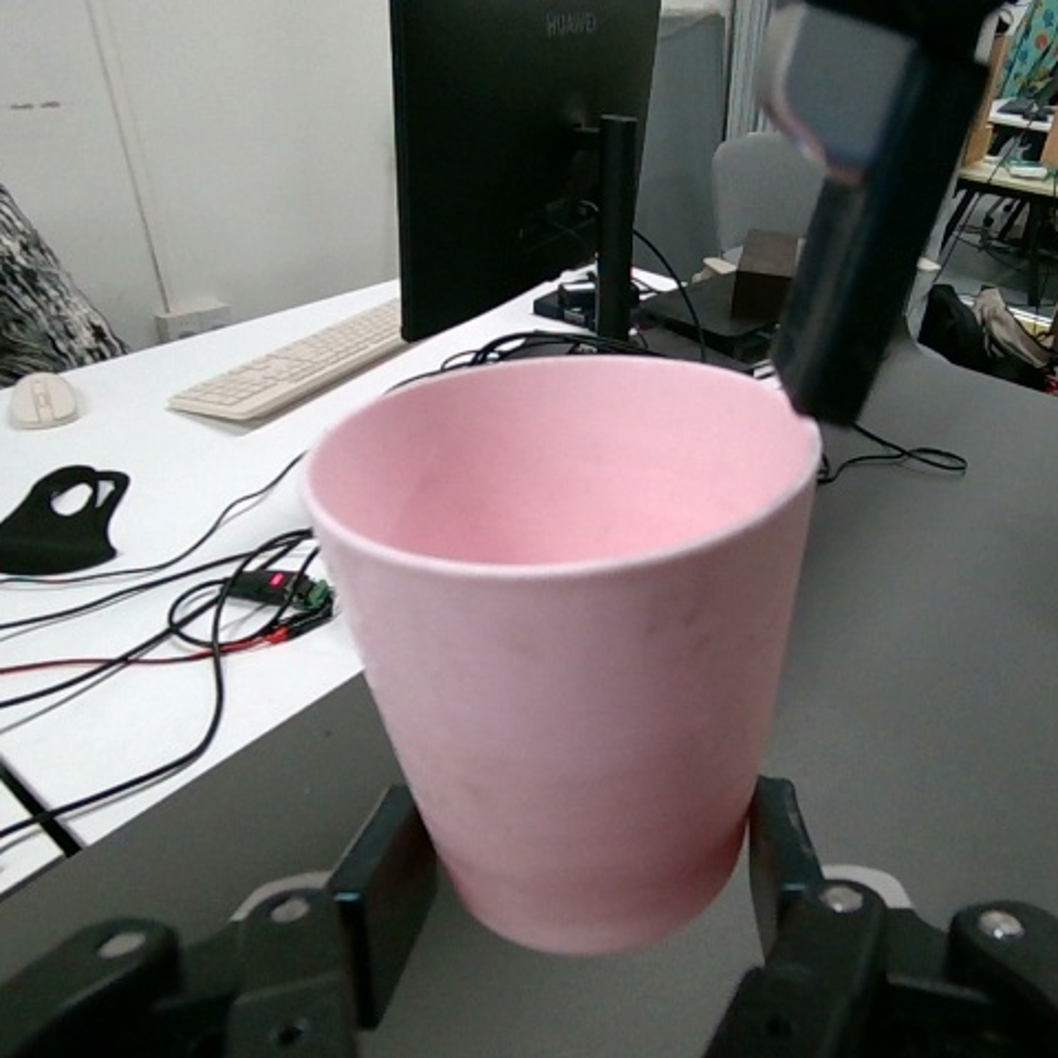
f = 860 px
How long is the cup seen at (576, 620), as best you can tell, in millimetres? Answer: The span of the cup seen at (576, 620) along its longest direction is 97 mm.
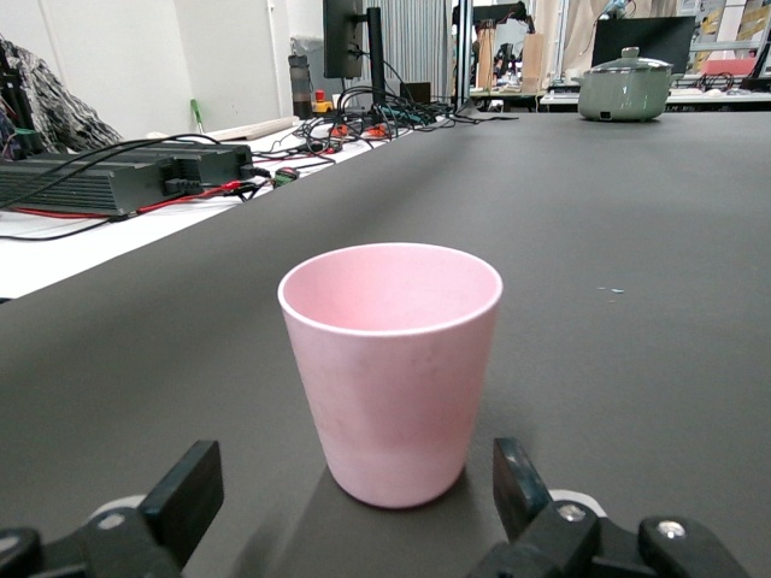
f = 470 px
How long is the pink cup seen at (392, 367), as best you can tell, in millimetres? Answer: The span of the pink cup seen at (392, 367) along its longest direction is 101 mm.
